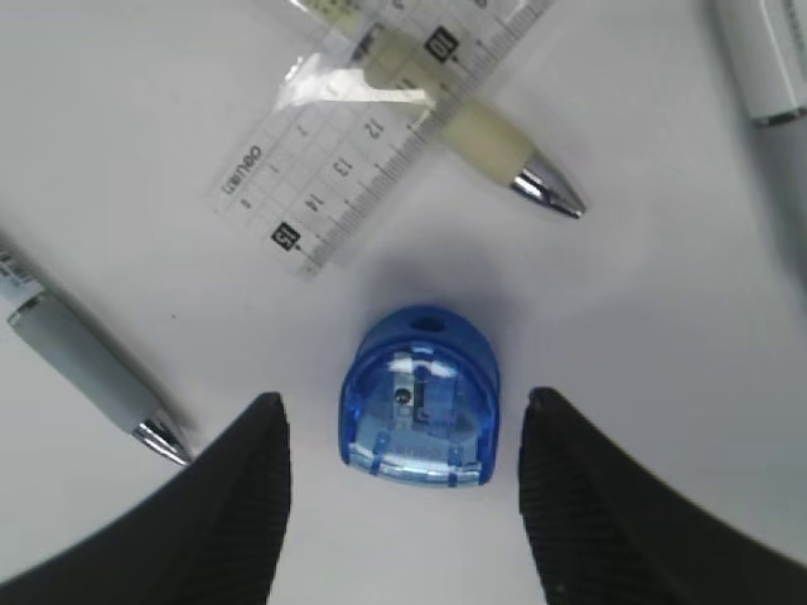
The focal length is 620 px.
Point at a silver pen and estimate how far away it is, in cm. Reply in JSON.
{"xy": [40, 318], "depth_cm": 15.2}
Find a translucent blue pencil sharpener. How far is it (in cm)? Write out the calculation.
Location: (419, 406)
Opposite edges: (415, 485), (426, 306)
Apparent size = sqrt((426 - 415)^2 + (485 - 306)^2) = 179 px
Actual size: about 4.1 cm
Depth = focal length * actual size / apparent size = 620 * 4.1 / 179 = 14.2 cm
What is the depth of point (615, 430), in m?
0.152
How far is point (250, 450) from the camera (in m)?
0.093
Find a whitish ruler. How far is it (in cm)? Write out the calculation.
Location: (332, 150)
Opposite edges: (314, 47), (426, 143)
Apparent size = sqrt((426 - 314)^2 + (143 - 47)^2) = 148 px
Actual size: about 2.8 cm
Depth = focal length * actual size / apparent size = 620 * 2.8 / 148 = 11.7 cm
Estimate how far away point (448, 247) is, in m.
0.140
